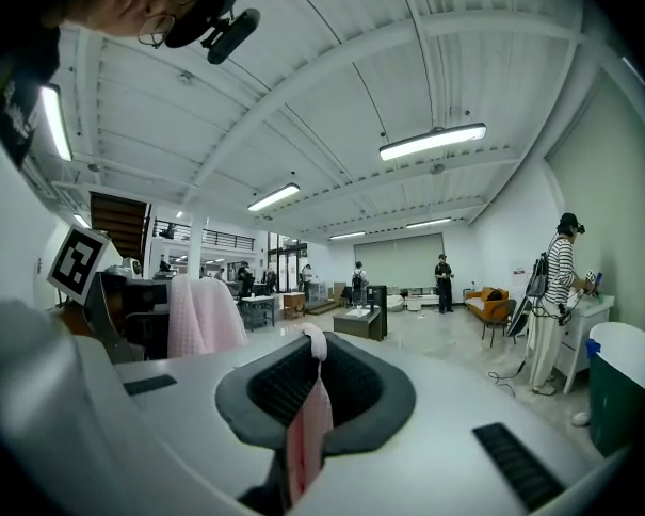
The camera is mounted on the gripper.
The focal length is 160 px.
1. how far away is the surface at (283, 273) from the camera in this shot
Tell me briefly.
5.90 meters.
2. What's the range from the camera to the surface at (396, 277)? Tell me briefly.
5.16 meters.
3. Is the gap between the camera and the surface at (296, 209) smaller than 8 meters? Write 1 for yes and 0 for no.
1
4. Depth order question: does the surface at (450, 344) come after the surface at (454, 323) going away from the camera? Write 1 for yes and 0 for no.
0
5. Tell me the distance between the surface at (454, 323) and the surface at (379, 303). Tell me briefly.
I'd say 2.02 meters.
